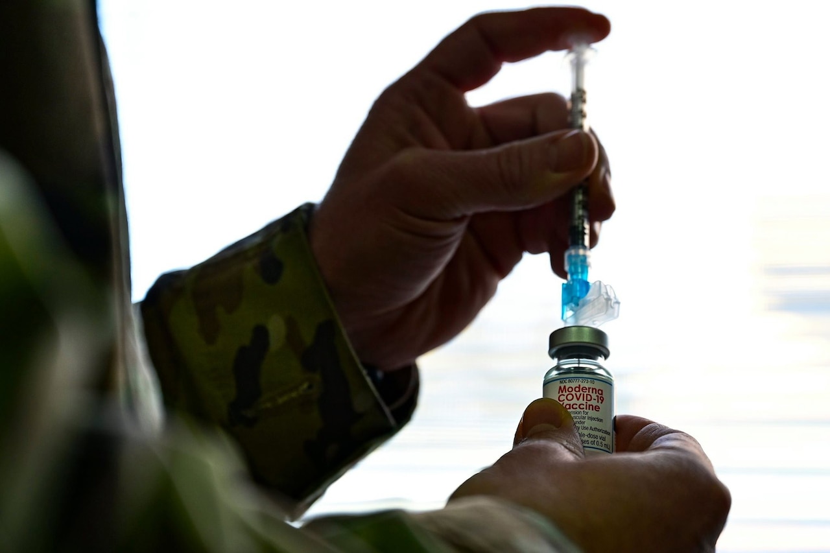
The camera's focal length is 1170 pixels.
What is the longest measurement of the vial cap located at <580, 340> (centimetres)? 2.0cm
Sanity check: how long is the vaccine vial located at <583, 384> really (centimetres)? 4.4cm
Teleop here, how wide is the vaccine vial located at <583, 384> so I can set the jaws (centimetres)? 2.4cm
Guess how far the vaccine vial located at <583, 384> is from the lens. (in centimetres) 39.3cm
